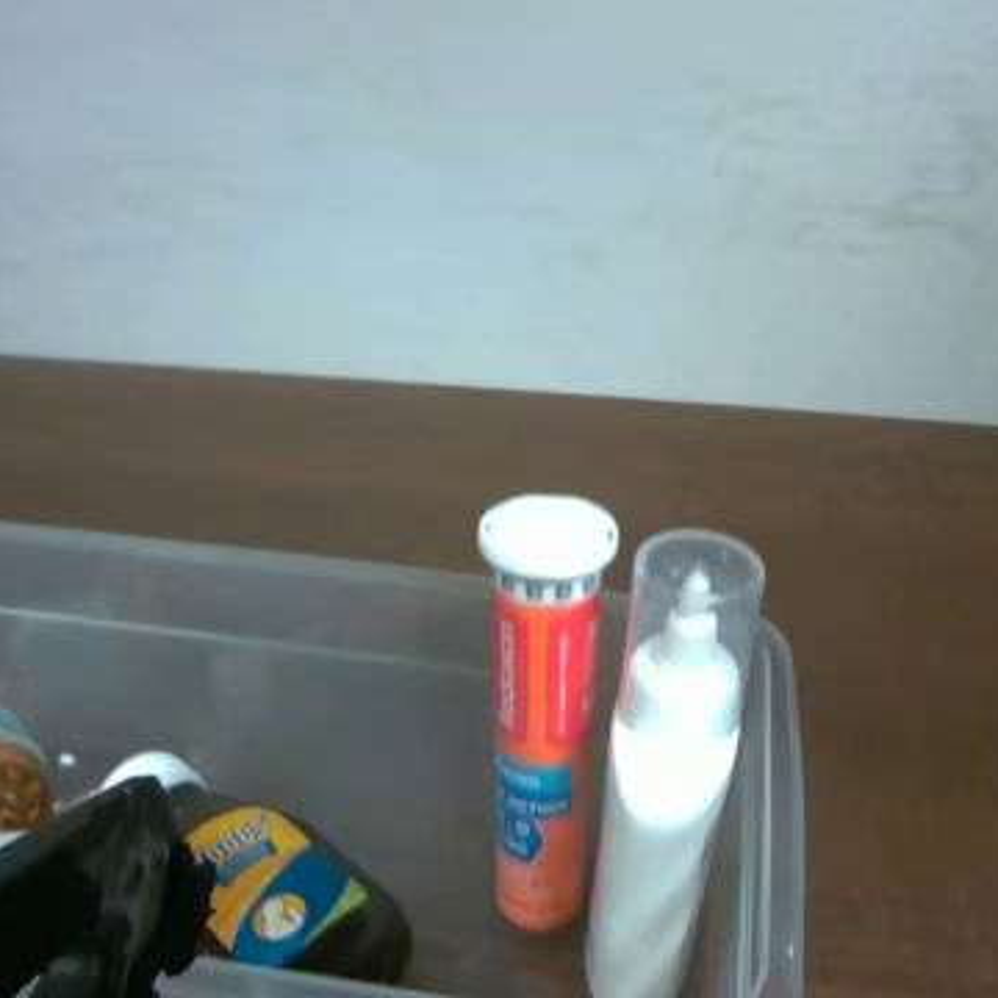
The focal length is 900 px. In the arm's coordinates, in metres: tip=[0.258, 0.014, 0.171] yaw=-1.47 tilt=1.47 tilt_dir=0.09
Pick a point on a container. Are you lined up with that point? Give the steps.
Container: pixel (231, 655)
Where the gripper would land if lowered straight down: below the image
Error right in the image ≈ -0.123 m
Error up in the image ≈ 0.167 m
Image right, in the arm's axes = (cos(yaw), sin(yaw)) = (cos(-1.47), sin(-1.47)) = (0.101, -0.995)
Image up, in the arm's axes = (-sin(yaw), cos(yaw)) = (0.995, 0.101)
Move = error right × image right + error up × image up = -0.123 × (0.101, -0.995) + 0.167 × (0.995, 0.101) = (0.154, 0.139) m
New position = tip + move = (0.258, 0.014) + (0.154, 0.139) = (0.412, 0.153) m
Length of the move = √(0.154² + 0.139²) = 0.207 m
Lined up (within 0.02 m)? 0.207 ≥ 0.02, so no
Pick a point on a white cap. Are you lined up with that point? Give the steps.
White cap: pixel (550, 536)
Where the gripper would land if lowered straight down: below the image
Error right in the image ≈ -0.013 m
Error up in the image ≈ 0.120 m
Image right, in the arm's axes = (cos(yaw), sin(yaw)) = (cos(-1.47), sin(-1.47)) = (0.101, -0.995)
Image up, in the arm's axes = (-sin(yaw), cos(yaw)) = (0.995, 0.101)
Move = error right × image right + error up × image up = -0.013 × (0.101, -0.995) + 0.120 × (0.995, 0.101) = (0.118, 0.025) m
New position = tip + move = (0.258, 0.014) + (0.118, 0.025) = (0.376, 0.039) m
Length of the move = √(0.118² + 0.025²) = 0.121 m
Lined up (within 0.02 m)? 0.121 ≥ 0.02, so no
